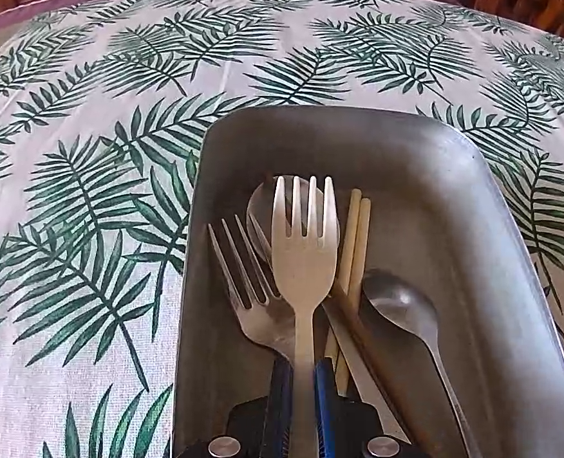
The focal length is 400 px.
Operator: Estimate the camera's range to point (x=274, y=409).
Robot: About 3.6 inches
Operator: Estimate the real-world distance between point (x=274, y=409) and point (x=241, y=33).
Robot: About 14.2 inches
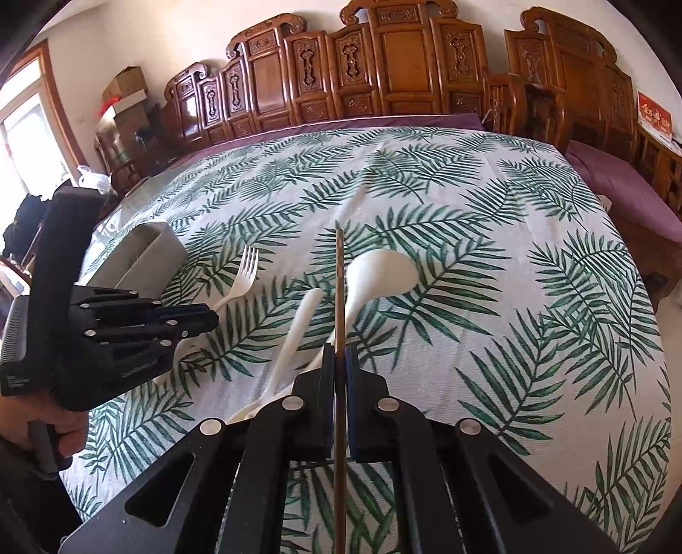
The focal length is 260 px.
Operator: Estimate the camera's range to point (x=449, y=322).
Robot: About 6.8 inches
Operator: Estimate the real-world distance between point (x=317, y=403) and point (x=168, y=320).
Robot: About 5.4 inches
